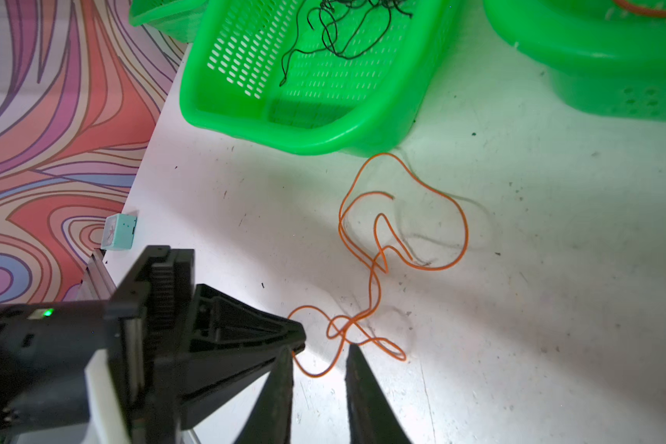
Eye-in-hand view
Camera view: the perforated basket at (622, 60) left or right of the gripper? right
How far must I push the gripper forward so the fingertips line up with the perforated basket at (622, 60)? 0.037m
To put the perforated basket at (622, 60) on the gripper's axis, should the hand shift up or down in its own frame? up
